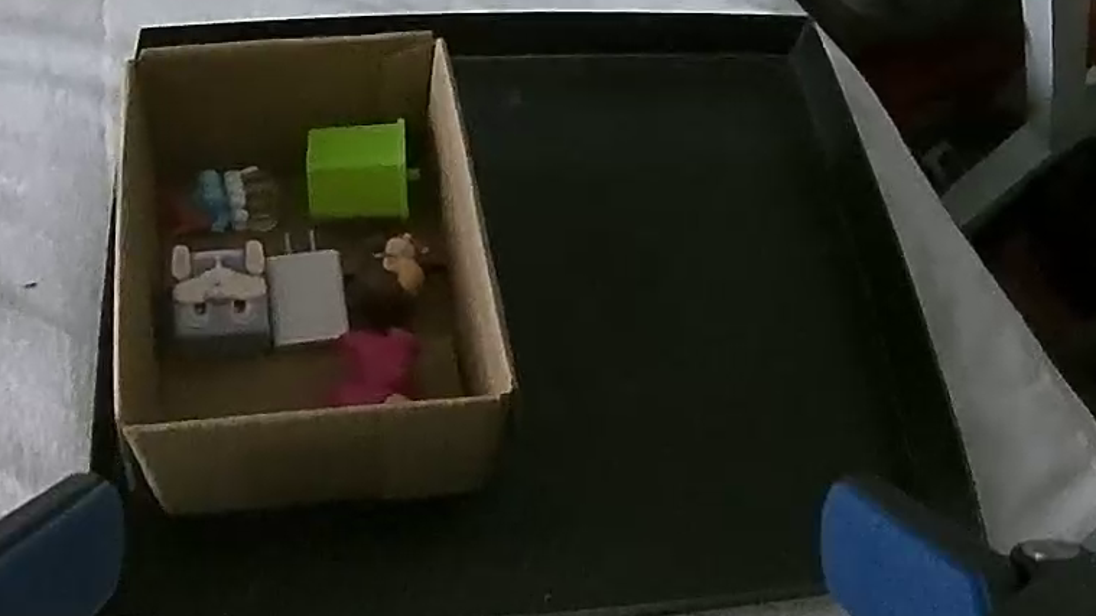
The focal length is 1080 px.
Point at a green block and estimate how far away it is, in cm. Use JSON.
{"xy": [355, 170], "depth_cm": 50.2}
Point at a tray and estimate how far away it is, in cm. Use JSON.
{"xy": [701, 269], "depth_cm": 55.3}
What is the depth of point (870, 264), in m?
0.55
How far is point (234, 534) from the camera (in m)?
0.44
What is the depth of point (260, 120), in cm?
52.0
